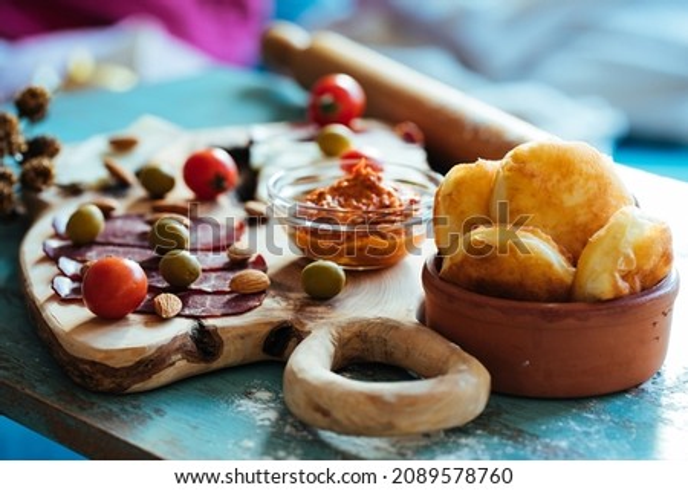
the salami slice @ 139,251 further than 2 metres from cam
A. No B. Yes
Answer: A.
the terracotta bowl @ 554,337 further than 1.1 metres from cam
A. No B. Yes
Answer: A.
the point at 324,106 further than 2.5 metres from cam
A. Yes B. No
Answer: B.
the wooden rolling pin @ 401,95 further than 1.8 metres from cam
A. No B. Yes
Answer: A.
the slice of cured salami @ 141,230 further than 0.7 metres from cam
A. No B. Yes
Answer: B.
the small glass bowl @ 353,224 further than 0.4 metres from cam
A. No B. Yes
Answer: B.
